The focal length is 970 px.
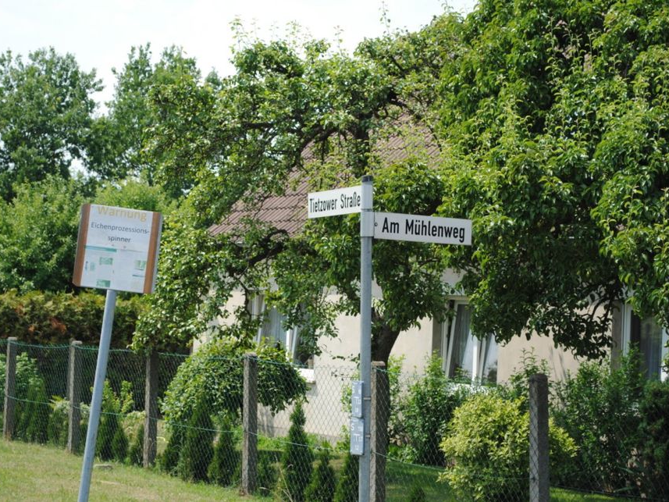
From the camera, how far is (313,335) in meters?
11.4

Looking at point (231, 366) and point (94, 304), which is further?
point (94, 304)

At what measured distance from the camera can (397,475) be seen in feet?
34.4

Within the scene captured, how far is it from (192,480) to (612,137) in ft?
21.1

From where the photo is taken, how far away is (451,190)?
798cm

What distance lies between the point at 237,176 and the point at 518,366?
4.77 metres

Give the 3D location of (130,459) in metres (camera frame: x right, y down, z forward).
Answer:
(-2.58, 2.64, 12.22)

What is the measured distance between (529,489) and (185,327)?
511cm

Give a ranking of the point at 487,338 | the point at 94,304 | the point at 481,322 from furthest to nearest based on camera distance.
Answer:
the point at 94,304 → the point at 487,338 → the point at 481,322

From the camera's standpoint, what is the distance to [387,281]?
28.7 ft

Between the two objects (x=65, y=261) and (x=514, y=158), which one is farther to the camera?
(x=65, y=261)

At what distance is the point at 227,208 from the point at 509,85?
4627 mm

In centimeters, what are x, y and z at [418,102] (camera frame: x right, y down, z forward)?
(104, -182, 1185)

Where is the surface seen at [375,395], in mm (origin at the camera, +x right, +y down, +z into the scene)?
(349, 1242, 8303)

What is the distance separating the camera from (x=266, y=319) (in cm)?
1212

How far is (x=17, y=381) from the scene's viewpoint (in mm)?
15136

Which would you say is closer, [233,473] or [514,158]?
[514,158]

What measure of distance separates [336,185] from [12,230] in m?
21.4

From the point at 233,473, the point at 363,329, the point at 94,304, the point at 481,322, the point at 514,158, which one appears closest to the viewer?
the point at 363,329

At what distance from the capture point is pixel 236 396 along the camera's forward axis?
37.9 feet

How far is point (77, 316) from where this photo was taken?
2076 cm

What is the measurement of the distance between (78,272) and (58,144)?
40.3 m

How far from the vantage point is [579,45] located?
323 inches
